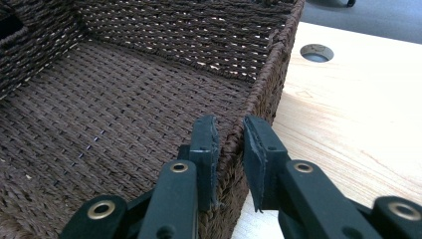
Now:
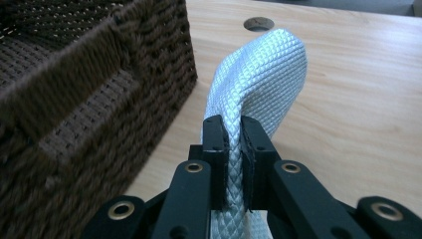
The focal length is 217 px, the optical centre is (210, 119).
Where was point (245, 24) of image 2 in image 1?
[301, 50]
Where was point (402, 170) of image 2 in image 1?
out of view
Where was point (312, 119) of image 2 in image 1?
[380, 173]
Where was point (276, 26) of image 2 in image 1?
[335, 56]
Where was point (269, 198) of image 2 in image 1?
on the gripper
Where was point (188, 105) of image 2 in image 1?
hidden
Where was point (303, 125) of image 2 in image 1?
[370, 180]
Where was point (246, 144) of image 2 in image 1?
on the gripper
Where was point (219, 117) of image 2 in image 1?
on the gripper
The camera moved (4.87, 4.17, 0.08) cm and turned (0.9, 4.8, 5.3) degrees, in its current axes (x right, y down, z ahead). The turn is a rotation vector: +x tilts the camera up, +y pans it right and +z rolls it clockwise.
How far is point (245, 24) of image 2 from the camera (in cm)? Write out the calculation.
Same point in image 1: (301, 50)
Lens distortion: small
With the camera's turn undone = (301, 50) rotated by (-0.9, -4.8, -5.3) degrees = (274, 49)
Disparity in x = 274 − 245 = 29 px
Pixels from centre = 274 − 210 = 64 px
Depth = (focal length × move right − pixels from centre × move ahead) ÷ disparity = (217 × 4.87 − 64 × 0.08) ÷ 29 = (1056.79 − 5.12) ÷ 29 = 1051.67 ÷ 29 = 36.3 cm
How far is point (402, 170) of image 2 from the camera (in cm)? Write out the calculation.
Same point in image 1: out of view, so can't triangulate
Depth by eye ≈ 18.2 cm
